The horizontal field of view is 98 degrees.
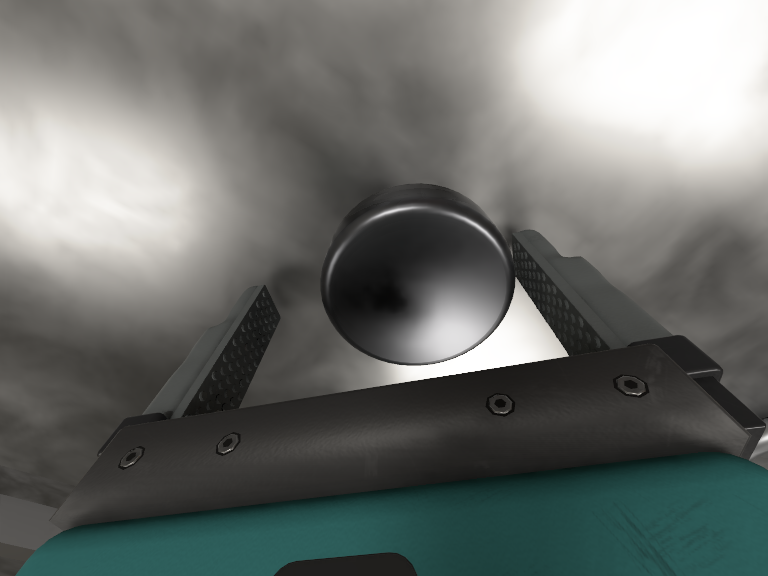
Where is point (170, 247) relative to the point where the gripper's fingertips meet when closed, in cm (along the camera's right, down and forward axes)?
(-10.0, -1.4, 0.2)

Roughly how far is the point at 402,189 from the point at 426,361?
0.061m

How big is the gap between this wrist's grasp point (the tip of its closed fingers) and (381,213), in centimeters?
6.1

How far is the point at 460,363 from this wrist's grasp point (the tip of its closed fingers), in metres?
0.073

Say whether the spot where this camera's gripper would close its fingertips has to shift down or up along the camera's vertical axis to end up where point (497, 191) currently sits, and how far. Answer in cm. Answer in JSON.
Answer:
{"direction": "up", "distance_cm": 3.6}

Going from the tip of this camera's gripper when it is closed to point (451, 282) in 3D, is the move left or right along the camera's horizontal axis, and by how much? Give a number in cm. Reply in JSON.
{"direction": "right", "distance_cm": 2.0}

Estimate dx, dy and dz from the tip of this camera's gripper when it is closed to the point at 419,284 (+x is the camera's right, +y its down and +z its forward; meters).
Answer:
(0.010, 0.003, -0.047)

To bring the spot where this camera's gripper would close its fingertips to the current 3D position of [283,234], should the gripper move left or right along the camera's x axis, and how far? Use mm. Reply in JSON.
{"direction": "left", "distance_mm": 47}

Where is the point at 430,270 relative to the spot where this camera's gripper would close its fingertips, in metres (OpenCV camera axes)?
(0.013, -0.001, -0.050)

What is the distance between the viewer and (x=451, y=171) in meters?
0.136

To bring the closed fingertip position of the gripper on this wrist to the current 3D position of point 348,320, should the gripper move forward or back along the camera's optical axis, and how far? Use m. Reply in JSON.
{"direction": "back", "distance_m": 0.040}

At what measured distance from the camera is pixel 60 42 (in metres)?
0.115

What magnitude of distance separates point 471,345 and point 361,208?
0.198 ft

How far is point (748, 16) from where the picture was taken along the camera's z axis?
10.9 cm

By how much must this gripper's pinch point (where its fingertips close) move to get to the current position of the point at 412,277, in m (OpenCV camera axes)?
(0.007, 0.001, -0.049)

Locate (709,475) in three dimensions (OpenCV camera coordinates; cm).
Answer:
(4.0, 2.3, 4.1)

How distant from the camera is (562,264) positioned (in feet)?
0.361

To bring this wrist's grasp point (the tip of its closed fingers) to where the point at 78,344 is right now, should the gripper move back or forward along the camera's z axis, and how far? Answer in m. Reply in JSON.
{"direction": "forward", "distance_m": 0.033}

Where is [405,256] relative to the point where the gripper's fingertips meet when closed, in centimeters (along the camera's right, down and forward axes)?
(0.5, -0.5, -5.2)

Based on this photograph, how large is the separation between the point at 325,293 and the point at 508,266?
5.8cm
